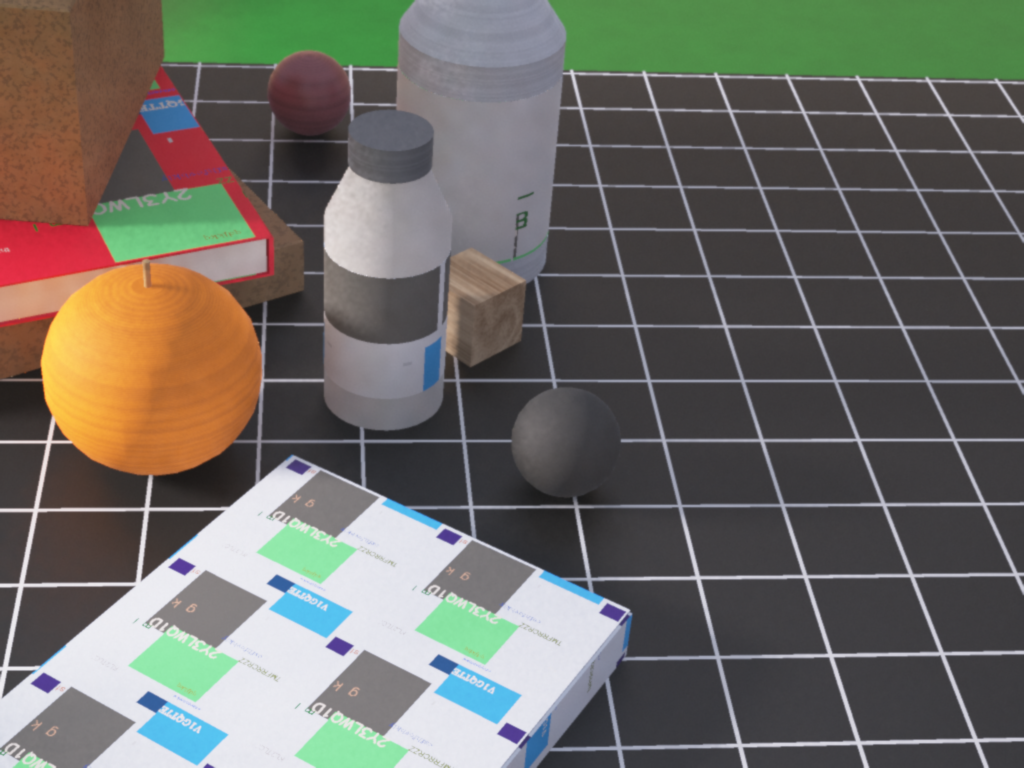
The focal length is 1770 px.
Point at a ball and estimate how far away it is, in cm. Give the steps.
Position in the image: (309, 92)
Edges: (309, 51), (309, 134)
Apparent size = 134 − 51 = 83 px
Real size ≈ 3.9 cm
Distance from the camera = focal length × real size / apparent size = 1770 × 3.9 / 83 = 83.2 cm
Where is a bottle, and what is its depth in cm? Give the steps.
Position in the image: (386, 276)
Edges: (388, 110), (388, 429)
Apparent size = 429 − 110 = 319 px
Real size ≈ 12.1 cm
Distance from the camera = focal length × real size / apparent size = 1770 × 12.1 / 319 = 67.1 cm
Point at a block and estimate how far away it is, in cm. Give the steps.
Position in the image: (482, 307)
Edges: (483, 359), (488, 258)
Apparent size = √((488 − 483)² + (359 − 258)²) = 101 px
Real size ≈ 4.1 cm
Distance from the camera = focal length × real size / apparent size = 1770 × 4.1 / 101 = 71.9 cm
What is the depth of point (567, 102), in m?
0.90
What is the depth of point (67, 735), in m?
0.51
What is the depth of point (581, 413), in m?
0.62
